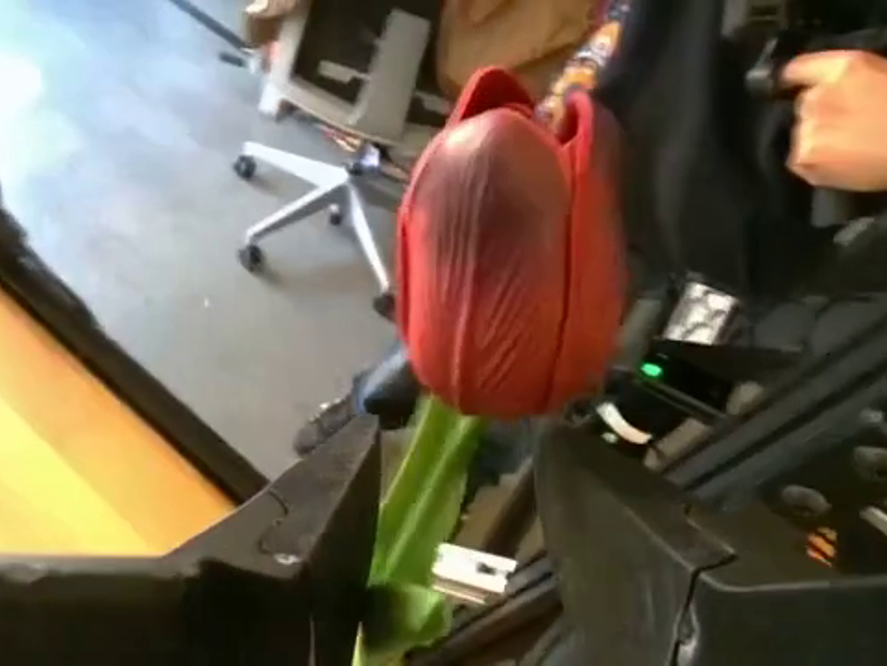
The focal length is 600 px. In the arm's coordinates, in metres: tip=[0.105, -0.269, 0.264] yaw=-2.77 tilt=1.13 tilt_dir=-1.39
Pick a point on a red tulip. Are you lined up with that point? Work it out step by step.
Red tulip: pixel (512, 241)
Going straight down, the gripper lands at: (446, 442)
Gap right in the picture ≈ -0.006 m, after correcting for the viewing angle (in raw pixels, the point is right of the landing spot)
Gap up in the picture ≈ 0.009 m
Picture right, in the arm's axes = (cos(yaw), sin(yaw)) = (cos(-2.77), sin(-2.77)) = (-0.932, -0.363)
Picture up, in the arm's axes = (-sin(yaw), cos(yaw)) = (0.363, -0.932)
Move = gap right · picture right + gap up · picture up = -0.006 · (-0.932, -0.363) + 0.009 · (0.363, -0.932) = (0.009, -0.006) m
Target = tip + move = (0.105, -0.269) + (0.009, -0.006) = (0.114, -0.275) m
Length of the move = √(0.009² + (-0.006)²) = 0.011 m
Lined up (within 0.02 m)? 0.011 < 0.02, so yes
